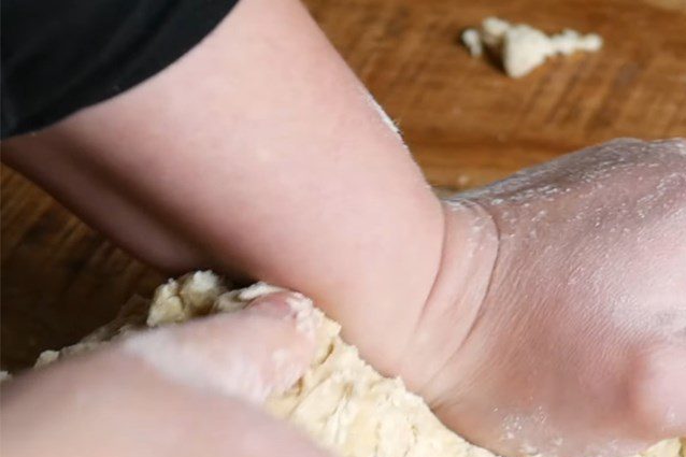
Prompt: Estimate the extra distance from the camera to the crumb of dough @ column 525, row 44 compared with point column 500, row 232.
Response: 12.9 centimetres

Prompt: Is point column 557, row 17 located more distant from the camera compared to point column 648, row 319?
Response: Yes

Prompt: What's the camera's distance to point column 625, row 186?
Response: 51.3 centimetres

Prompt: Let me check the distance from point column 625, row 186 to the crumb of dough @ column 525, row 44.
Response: 14.2 centimetres

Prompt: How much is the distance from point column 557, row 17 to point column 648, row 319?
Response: 20.6 centimetres

